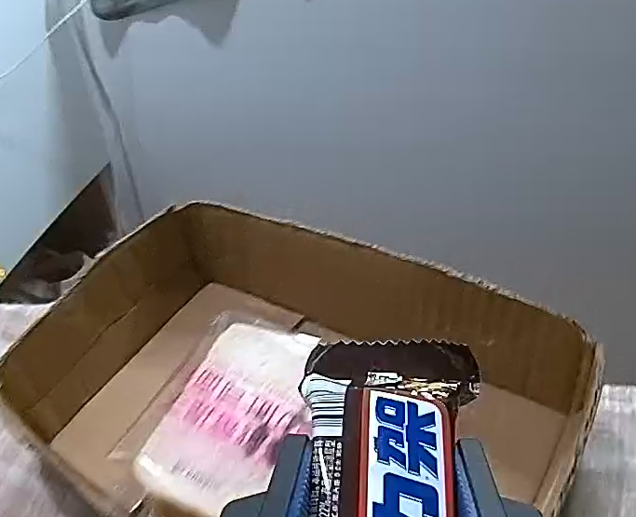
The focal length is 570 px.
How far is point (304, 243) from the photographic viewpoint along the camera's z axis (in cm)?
30.9

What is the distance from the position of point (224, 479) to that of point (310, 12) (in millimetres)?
541

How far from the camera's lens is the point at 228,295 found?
360 mm

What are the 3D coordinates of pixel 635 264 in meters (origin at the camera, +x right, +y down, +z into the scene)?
(0.420, 0.001, 0.681)

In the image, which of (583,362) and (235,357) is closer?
(583,362)

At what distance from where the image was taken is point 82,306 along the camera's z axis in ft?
0.991

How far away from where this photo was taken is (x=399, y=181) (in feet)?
2.364

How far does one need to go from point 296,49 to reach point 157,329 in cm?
42.5

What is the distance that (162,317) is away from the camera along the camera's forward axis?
349mm

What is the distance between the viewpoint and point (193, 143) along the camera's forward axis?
782 millimetres

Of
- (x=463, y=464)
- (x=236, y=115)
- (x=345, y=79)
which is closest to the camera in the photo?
(x=463, y=464)

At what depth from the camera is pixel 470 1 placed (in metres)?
0.553

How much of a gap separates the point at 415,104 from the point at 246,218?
1.282 feet

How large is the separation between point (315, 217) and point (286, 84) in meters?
0.197

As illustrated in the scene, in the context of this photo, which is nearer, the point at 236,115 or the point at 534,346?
the point at 534,346

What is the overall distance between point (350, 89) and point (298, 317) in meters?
0.405

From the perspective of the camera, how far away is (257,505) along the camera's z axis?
9.3 cm

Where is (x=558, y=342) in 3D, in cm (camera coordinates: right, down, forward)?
(10.8, 3.7, 24.0)

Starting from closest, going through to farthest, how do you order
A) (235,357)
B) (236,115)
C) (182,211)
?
(235,357) < (182,211) < (236,115)

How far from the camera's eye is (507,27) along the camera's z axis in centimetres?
55.8

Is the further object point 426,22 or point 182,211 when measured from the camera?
point 426,22

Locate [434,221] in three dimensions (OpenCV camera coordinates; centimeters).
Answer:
(15.2, -5.0, 74.2)

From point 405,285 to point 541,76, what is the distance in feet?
1.368
